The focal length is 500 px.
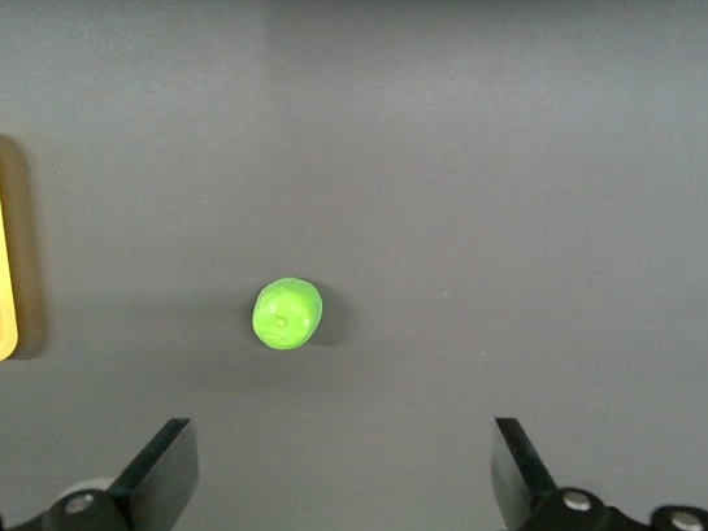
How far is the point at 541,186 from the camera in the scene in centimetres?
54.8

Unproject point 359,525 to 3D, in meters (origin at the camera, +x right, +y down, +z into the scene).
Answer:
(0.007, 0.334, 0.646)

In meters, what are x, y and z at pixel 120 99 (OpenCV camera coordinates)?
(-0.254, -0.181, 0.548)

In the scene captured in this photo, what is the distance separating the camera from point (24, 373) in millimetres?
621

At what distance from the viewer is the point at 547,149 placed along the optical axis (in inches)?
21.25

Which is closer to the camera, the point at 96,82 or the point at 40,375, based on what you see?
the point at 96,82

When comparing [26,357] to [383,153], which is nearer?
[383,153]

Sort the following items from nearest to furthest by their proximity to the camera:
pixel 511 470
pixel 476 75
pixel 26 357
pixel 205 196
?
pixel 511 470 → pixel 476 75 → pixel 205 196 → pixel 26 357

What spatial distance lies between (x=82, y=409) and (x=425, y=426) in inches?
16.67

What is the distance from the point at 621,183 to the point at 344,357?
370mm

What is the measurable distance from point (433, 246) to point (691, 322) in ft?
1.042

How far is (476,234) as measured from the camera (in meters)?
0.562

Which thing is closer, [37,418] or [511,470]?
[511,470]

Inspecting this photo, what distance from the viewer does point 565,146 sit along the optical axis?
53.8 centimetres

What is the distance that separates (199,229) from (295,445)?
0.289 metres

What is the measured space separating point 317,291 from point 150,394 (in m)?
0.248

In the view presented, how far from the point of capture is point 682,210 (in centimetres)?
54.7

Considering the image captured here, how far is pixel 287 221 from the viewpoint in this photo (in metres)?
0.569

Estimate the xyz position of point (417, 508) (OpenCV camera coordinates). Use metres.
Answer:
(0.081, 0.309, 0.638)

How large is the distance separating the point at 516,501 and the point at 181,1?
22.41 inches

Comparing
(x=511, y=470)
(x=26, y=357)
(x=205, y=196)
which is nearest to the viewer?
(x=511, y=470)

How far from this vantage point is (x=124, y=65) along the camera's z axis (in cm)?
54.1

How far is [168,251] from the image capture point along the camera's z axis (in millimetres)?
581
